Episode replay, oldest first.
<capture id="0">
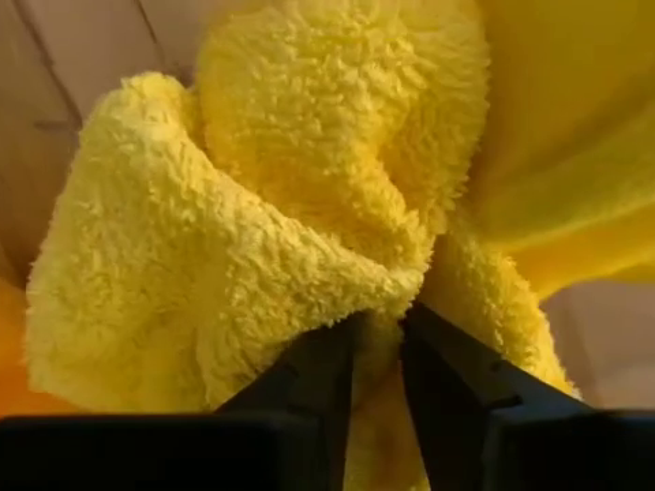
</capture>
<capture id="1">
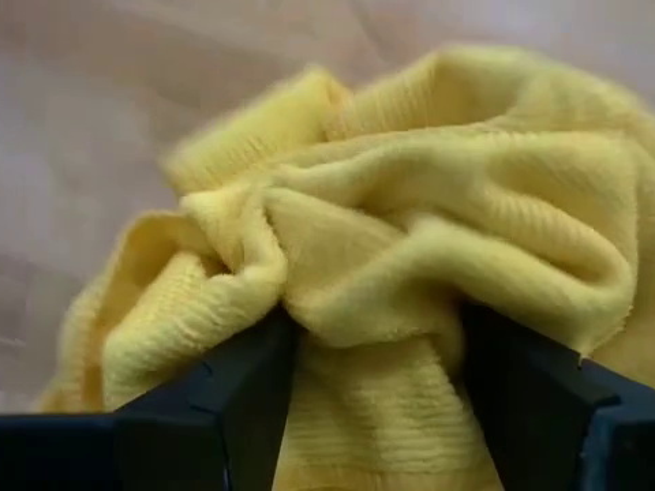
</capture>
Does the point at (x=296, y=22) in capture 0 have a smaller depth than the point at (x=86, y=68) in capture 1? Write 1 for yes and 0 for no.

1

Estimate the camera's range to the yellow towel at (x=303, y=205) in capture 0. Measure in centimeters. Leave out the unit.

8.4

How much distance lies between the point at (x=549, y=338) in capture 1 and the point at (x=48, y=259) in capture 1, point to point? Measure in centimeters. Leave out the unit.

19.0

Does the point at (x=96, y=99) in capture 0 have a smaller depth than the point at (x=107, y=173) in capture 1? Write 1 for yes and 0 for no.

1

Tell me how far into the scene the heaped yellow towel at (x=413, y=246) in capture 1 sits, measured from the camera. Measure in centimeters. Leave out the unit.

8.6

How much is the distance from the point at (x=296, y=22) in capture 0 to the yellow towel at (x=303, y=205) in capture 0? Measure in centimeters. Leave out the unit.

3.3

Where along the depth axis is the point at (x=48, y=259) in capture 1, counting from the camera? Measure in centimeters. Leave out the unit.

18.7

